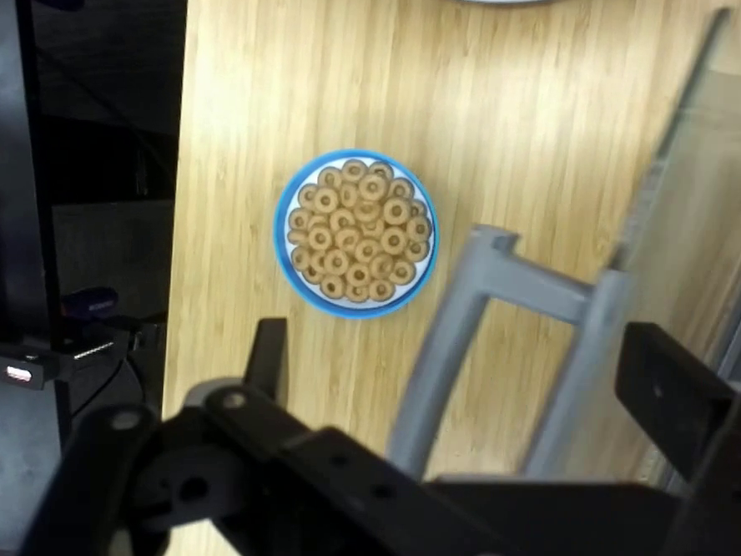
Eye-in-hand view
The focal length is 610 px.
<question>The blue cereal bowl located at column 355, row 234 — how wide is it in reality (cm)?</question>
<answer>10 centimeters, roughly.</answer>
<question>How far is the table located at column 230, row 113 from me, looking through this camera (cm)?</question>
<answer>Close to 41 centimeters.</answer>
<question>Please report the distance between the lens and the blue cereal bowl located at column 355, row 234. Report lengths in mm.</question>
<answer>The depth is 358 millimeters.</answer>
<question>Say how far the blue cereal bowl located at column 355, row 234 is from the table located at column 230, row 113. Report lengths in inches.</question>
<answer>5 inches or so.</answer>
